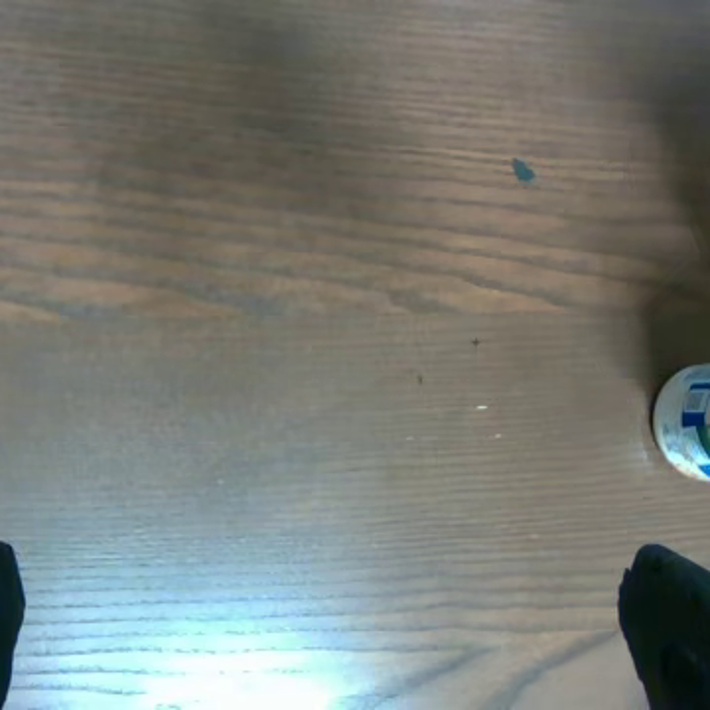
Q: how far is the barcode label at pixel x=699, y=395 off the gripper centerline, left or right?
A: Roughly 0.202 m to the right for the barcode label at pixel x=699, y=395.
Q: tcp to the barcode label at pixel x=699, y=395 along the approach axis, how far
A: About 0.223 m along the axis.
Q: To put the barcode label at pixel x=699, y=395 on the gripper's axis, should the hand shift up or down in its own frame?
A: In gripper coordinates, the vertical direction toward the barcode label at pixel x=699, y=395 is down.
